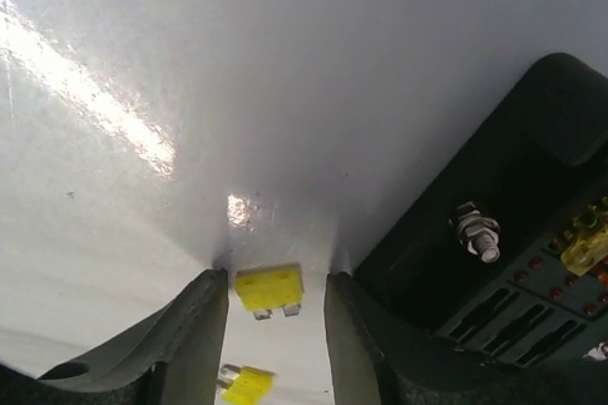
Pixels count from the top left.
how far from the yellow fuse near (265, 291) are the gripper tips right now
~0.4 centimetres

